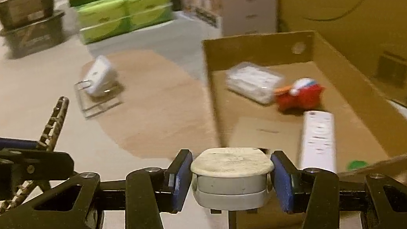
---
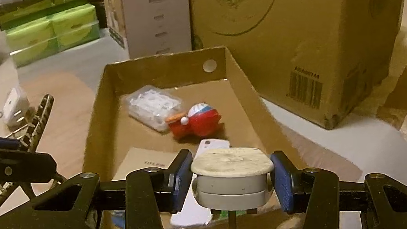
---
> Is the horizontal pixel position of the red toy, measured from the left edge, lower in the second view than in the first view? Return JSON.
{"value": "yes"}
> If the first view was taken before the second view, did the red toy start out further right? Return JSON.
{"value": "yes"}
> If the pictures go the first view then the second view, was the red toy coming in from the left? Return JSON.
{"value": "no"}
